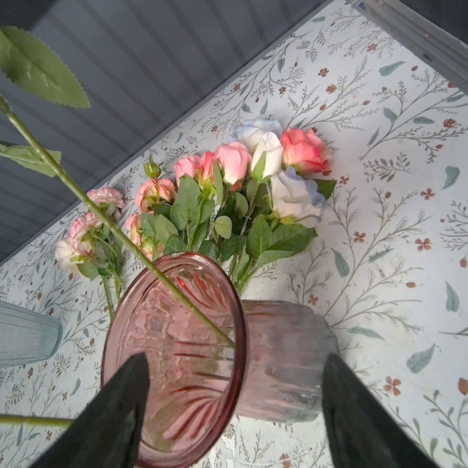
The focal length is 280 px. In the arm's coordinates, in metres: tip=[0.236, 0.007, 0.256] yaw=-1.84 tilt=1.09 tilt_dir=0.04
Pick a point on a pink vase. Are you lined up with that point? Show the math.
Pink vase: pixel (180, 395)
Going straight down, the gripper lands at: (359, 381)
Offset right in the picture: about -0.078 m
Offset up in the picture: about -0.007 m
Picture right, in the arm's axes = (cos(yaw), sin(yaw)) = (cos(-1.84), sin(-1.84)) = (-0.266, -0.964)
Picture up, in the arm's axes = (-sin(yaw), cos(yaw)) = (0.964, -0.266)
Move = offset right * picture right + offset up * picture up = -0.078 * (-0.266, -0.964) + (-0.007) * (0.964, -0.266) = (0.014, 0.077) m
Target = tip + move = (0.236, 0.007) + (0.014, 0.077) = (0.250, 0.084) m
Length of the move = sqrt(0.014^2 + 0.077^2) = 0.078 m
Lined up (within 0.02 m)? 0.078 >= 0.02, so no
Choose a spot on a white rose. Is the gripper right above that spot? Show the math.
White rose: pixel (298, 202)
Going straight down, the gripper lands at: (359, 381)
Offset right in the picture: about -0.021 m
Offset up in the picture: about 0.170 m
Picture right, in the arm's axes = (cos(yaw), sin(yaw)) = (cos(-1.84), sin(-1.84)) = (-0.266, -0.964)
Picture up, in the arm's axes = (-sin(yaw), cos(yaw)) = (0.964, -0.266)
Move = offset right * picture right + offset up * picture up = -0.021 * (-0.266, -0.964) + 0.170 * (0.964, -0.266) = (0.169, -0.025) m
Target = tip + move = (0.236, 0.007) + (0.169, -0.025) = (0.405, -0.018) m
Length of the move = sqrt(0.169^2 + (-0.025)^2) = 0.171 m
Lined up (within 0.02 m)? 0.171 >= 0.02, so no
